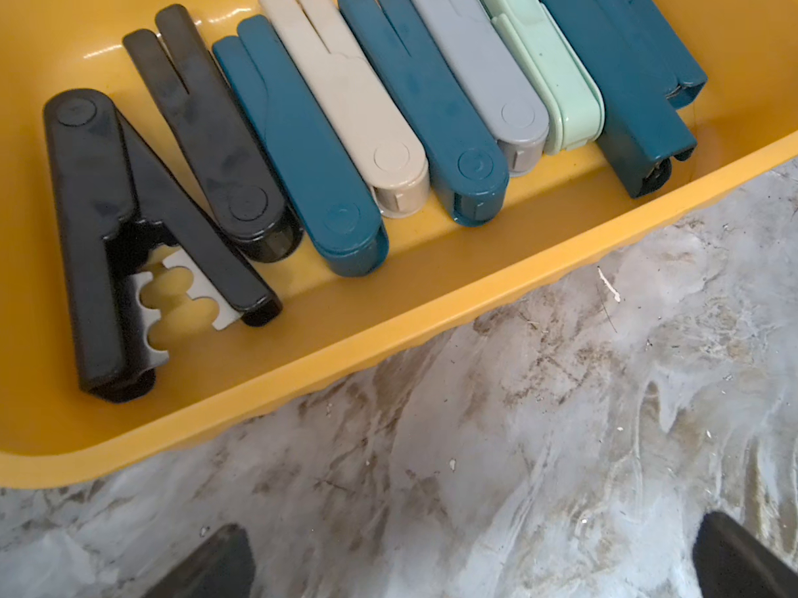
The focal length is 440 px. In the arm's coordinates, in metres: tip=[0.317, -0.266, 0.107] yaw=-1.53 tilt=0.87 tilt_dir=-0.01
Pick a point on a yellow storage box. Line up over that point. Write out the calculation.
Yellow storage box: at (797, 109)
Where the gripper would land: (452, 519)
Error right in the picture ≈ 0.146 m
Error up in the picture ≈ 0.151 m
Picture right, in the arm's axes = (cos(yaw), sin(yaw)) = (cos(-1.53), sin(-1.53)) = (0.041, -0.999)
Picture up, in the arm's axes = (-sin(yaw), cos(yaw)) = (0.999, 0.041)
Move = error right * picture right + error up * picture up = 0.146 * (0.041, -0.999) + 0.151 * (0.999, 0.041) = (0.157, -0.140) m
Goal = tip + move = (0.317, -0.266) + (0.157, -0.140) = (0.474, -0.406) m
Length of the move = sqrt(0.157^2 + (-0.140)^2) = 0.210 m
Lined up before moving (within 0.02 m)? 0.210 >= 0.02, so no
